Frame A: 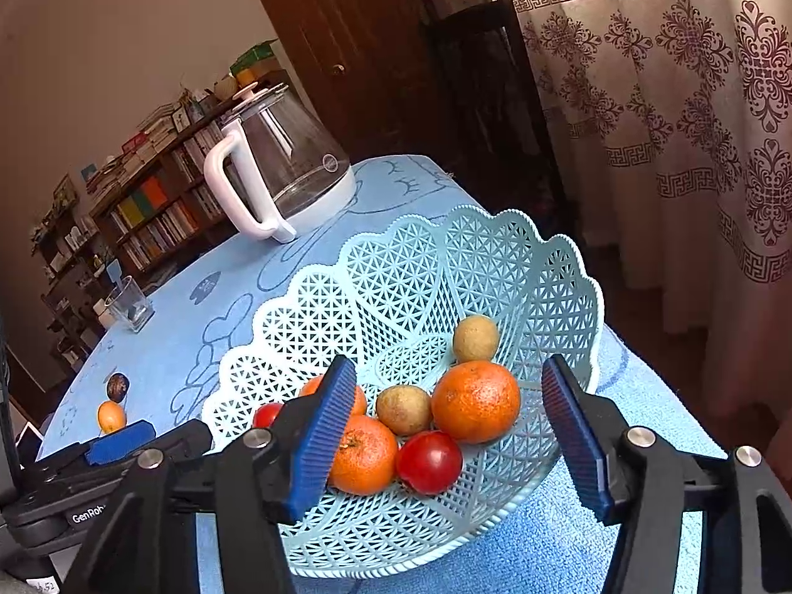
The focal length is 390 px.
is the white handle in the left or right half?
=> left
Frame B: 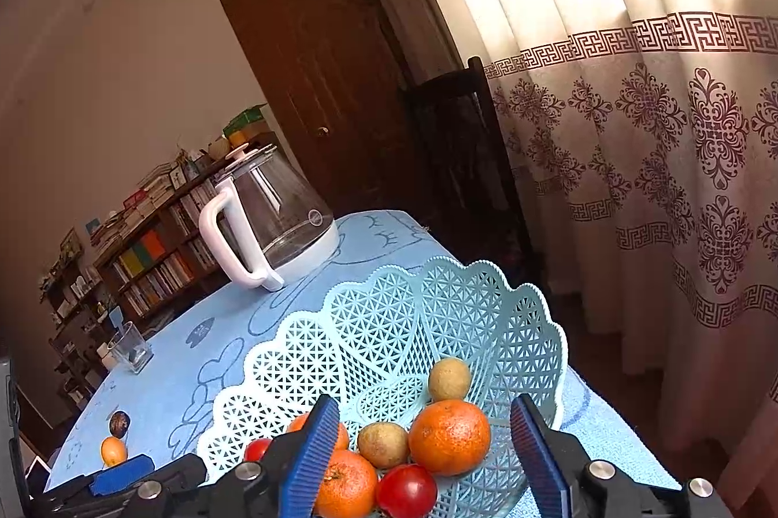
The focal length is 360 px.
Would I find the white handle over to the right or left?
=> left
